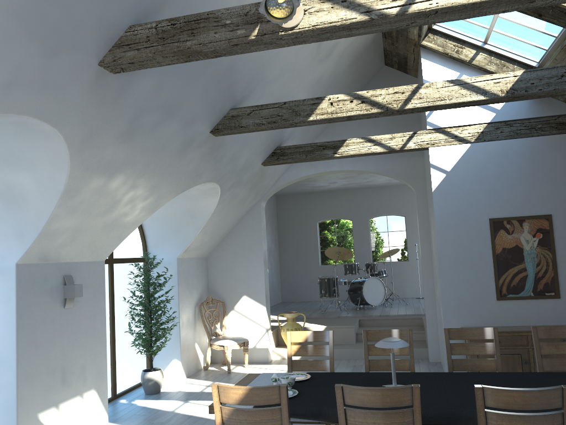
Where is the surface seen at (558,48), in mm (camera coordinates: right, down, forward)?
(3016, -1794, 5364)

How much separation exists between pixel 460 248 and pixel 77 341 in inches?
185

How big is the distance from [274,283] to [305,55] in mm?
8186

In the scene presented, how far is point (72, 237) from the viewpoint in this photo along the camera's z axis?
4701 mm

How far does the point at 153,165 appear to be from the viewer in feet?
15.9

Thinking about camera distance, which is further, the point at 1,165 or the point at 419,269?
the point at 419,269

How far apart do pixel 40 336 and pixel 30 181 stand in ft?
4.92

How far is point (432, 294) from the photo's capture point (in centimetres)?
764

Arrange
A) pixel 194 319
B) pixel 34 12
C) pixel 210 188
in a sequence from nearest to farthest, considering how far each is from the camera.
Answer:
pixel 34 12
pixel 210 188
pixel 194 319

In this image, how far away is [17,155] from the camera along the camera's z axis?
3809 mm

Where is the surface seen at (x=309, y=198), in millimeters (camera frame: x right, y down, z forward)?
(737, -372, 13475)

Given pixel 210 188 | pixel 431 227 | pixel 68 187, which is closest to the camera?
pixel 68 187

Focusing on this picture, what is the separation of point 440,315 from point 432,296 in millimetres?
775

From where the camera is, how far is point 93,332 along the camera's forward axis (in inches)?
209

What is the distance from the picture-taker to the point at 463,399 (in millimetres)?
3231

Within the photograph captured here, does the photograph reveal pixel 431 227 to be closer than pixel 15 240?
No

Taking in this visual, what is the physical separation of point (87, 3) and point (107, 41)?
0.36m

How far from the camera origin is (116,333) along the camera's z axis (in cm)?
664

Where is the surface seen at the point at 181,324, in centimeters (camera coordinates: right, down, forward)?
(-153, 168, 737)

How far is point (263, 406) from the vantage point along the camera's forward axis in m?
3.32

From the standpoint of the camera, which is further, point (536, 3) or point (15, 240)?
point (15, 240)

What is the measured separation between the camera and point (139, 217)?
17.9ft

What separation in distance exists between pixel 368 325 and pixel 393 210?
435 cm
